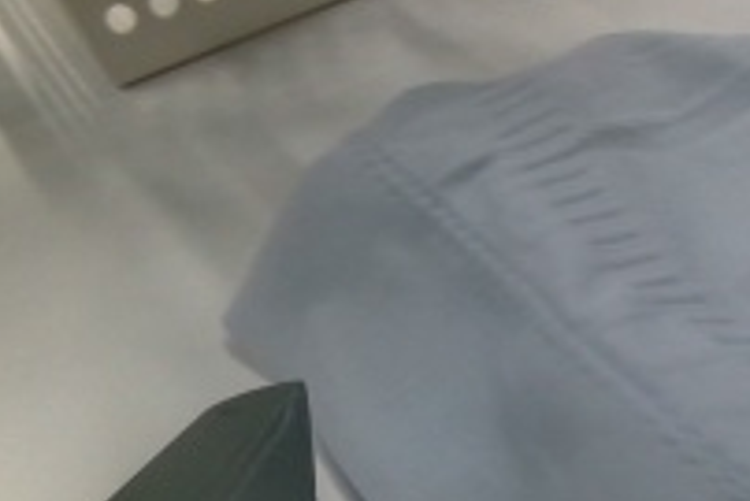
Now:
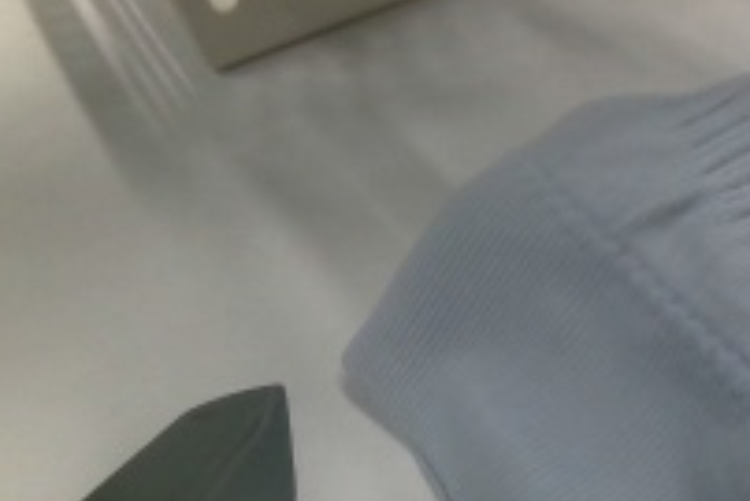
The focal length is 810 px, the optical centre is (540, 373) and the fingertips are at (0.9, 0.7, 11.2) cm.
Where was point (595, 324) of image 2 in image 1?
[420, 271]
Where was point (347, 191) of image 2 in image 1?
[233, 187]
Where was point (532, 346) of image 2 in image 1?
[374, 294]
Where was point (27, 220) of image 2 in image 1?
out of view
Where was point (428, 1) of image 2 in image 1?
[313, 20]
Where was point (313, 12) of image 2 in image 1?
[208, 32]
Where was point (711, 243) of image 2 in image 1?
[501, 191]
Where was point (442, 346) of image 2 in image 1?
[304, 304]
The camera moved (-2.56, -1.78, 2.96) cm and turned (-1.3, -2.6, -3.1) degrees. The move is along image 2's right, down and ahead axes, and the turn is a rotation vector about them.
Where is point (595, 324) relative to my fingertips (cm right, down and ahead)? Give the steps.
Match in image 1: (420, 271)
Lens distortion: small
Corrected for the turn = (420, 271) rotated by (1.3, 2.6, 3.1) degrees = (463, 248)
Parallax in x = 463 - 595 = -132 px
Pixels from centre = 463 - 540 = -77 px
Depth = (focal length * move right - pixels from centre * move ahead) / parallax = (810 * (-2.56) - (-77) * 2.96) / (-132) = (-2073.6 - (-227.92)) / (-132) = -1845.68 / (-132) = 14.0 cm
Right of the camera = (x - centre x) * depth / focal length = (595 - 540) * 14.0 / 810 = 1.0 cm
Down from the camera = (y - centre y) * depth / focal length = (324 - 373) * 14.0 / 810 = -0.8 cm
Offset = (right, down, depth) - fingertips = (1.0, -0.8, 14.0) - (0.9, 0.7, 11.2) = (0.1, -1.5, 2.8) cm
Between the fingers? no
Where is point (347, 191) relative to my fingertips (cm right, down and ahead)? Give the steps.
Match in image 1: (233, 187)
Lens distortion: small
Corrected for the turn = (233, 187) rotated by (1.3, 2.6, 3.1) degrees = (284, 155)
Parallax in x = 284 - 347 = -63 px
Pixels from centre = 284 - 540 = -256 px
Depth = (focal length * move right - pixels from centre * move ahead) / parallax = (810 * (-2.56) - (-256) * 2.96) / (-63) = (-2073.6 - (-757.76)) / (-63) = -1315.84 / (-63) = 20.9 cm
Right of the camera = (x - centre x) * depth / focal length = (347 - 540) * 20.9 / 810 = -5.0 cm
Down from the camera = (y - centre y) * depth / focal length = (191 - 373) * 20.9 / 810 = -4.7 cm
Offset = (right, down, depth) - fingertips = (-5.0, -4.7, 20.9) - (0.9, 0.7, 11.2) = (-5.9, -5.4, 9.7) cm
Between the fingers? no
